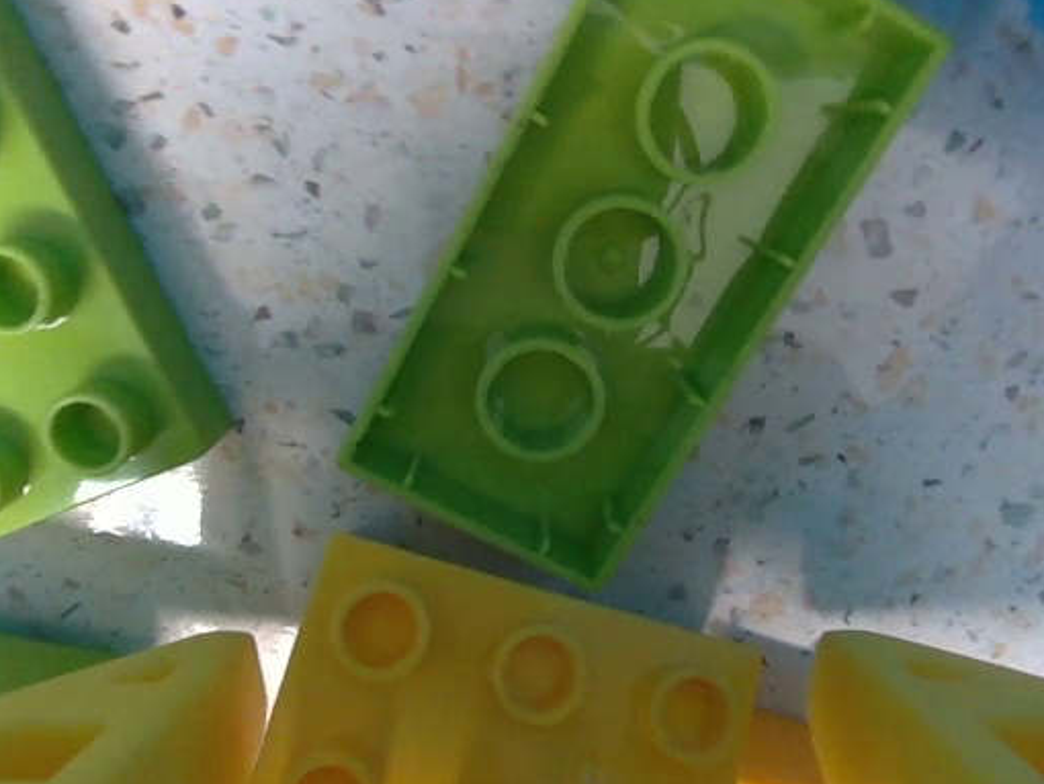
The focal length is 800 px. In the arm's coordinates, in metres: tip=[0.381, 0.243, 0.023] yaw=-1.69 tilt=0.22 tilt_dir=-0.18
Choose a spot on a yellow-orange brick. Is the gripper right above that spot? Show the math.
Yellow-orange brick: at (498, 723)
Where the gripper would land: (535, 670)
Offset right in the image ≈ -0.005 m
Offset up in the image ≈ -0.001 m
Image right, in the arm's axes = (cos(yaw), sin(yaw)) = (cos(-1.69), sin(-1.69)) = (-0.119, -0.993)
Image up, in the arm's axes = (-sin(yaw), cos(yaw)) = (0.993, -0.119)
Move = offset right * image right + offset up * image up = -0.005 * (-0.119, -0.993) + (-0.001) * (0.993, -0.119) = (0.000, 0.005) m
Target = tip + move = (0.381, 0.243) + (0.000, 0.005) = (0.381, 0.248) m
Length of the move = sqrt(0.000^2 + 0.005^2) = 0.005 m
Lined up (within 0.02 m)? 0.005 < 0.02, so yes
